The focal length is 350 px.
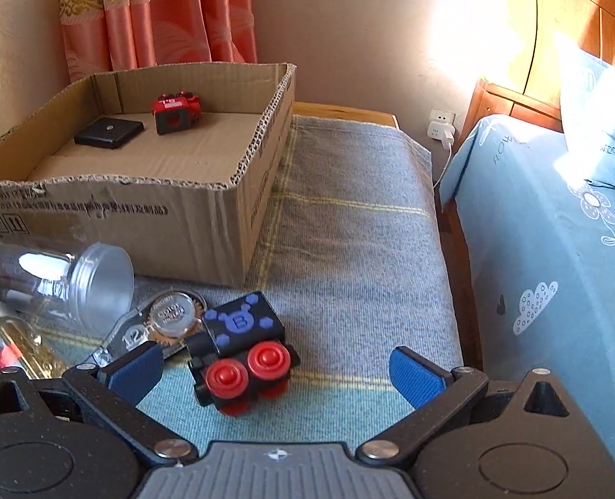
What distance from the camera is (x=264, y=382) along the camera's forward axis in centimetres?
15.0

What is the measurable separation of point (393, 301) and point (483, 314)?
590 mm

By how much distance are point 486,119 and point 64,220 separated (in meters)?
0.98

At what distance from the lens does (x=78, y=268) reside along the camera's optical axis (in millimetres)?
154

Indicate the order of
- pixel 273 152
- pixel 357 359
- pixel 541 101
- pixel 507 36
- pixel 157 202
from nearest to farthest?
1. pixel 157 202
2. pixel 357 359
3. pixel 273 152
4. pixel 507 36
5. pixel 541 101

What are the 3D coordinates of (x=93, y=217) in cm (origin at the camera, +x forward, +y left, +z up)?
(17.3, 12.1, 1.9)

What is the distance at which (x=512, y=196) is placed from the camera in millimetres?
660

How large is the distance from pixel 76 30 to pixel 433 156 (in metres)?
1.10

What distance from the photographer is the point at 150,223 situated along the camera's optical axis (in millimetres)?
173

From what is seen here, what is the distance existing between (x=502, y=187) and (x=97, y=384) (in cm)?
82.9

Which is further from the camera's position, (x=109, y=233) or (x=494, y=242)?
(x=494, y=242)

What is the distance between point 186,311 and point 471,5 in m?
1.14

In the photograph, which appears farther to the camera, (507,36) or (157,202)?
(507,36)

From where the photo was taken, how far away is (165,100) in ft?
1.07

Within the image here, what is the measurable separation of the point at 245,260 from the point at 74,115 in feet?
1.01

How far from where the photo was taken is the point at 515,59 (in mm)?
723

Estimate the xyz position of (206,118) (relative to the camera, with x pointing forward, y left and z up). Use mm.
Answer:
(363, 110, 148)

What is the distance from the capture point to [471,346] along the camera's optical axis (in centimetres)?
71.3

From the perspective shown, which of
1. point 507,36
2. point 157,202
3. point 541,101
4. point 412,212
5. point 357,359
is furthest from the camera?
point 541,101

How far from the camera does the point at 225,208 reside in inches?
6.51

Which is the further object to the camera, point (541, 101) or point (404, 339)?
point (541, 101)

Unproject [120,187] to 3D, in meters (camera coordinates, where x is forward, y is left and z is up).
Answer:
(0.158, 0.093, 0.032)

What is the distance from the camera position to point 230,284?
8.11 inches
